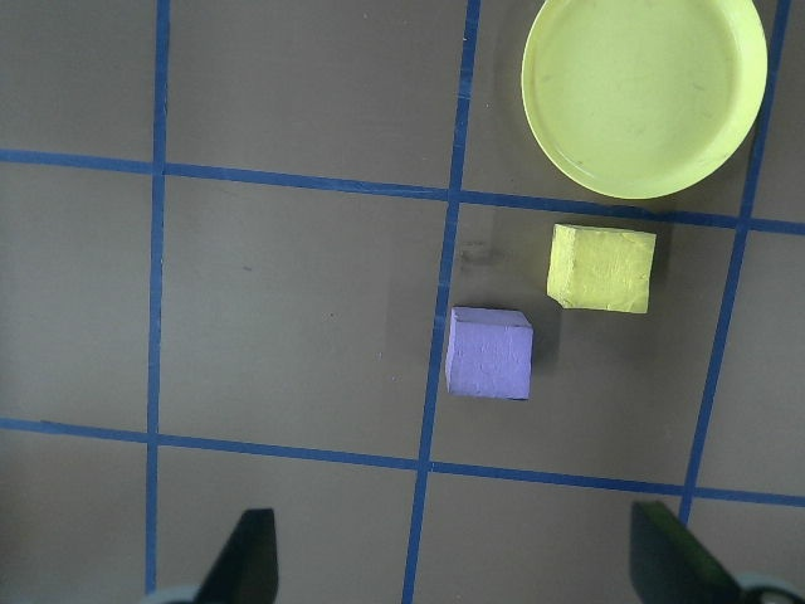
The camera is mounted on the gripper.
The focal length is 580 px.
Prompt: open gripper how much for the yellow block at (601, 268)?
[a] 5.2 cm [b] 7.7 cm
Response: b

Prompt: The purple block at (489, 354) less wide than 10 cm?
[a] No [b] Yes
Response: b

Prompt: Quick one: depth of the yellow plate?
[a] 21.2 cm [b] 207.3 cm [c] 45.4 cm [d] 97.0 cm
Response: c

